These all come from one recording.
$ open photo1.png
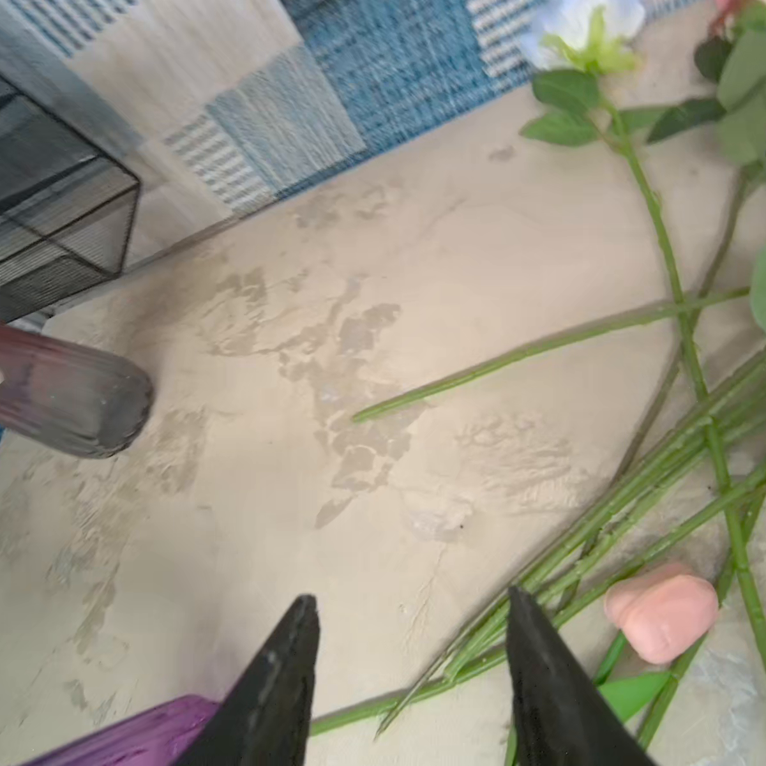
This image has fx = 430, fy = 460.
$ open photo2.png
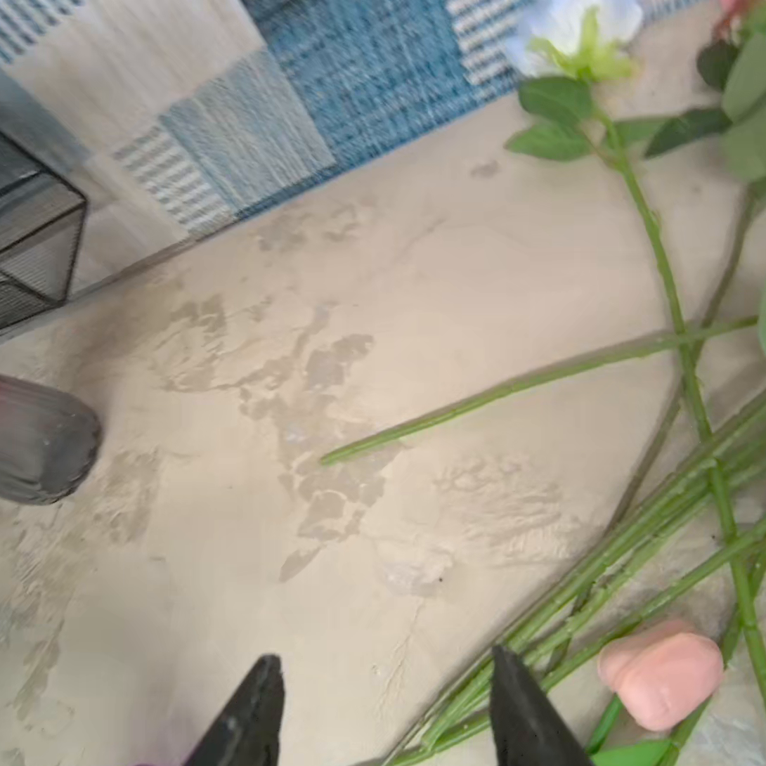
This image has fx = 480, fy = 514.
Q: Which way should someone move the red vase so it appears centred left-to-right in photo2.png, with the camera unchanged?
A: Right
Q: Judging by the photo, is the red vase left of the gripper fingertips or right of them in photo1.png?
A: Left
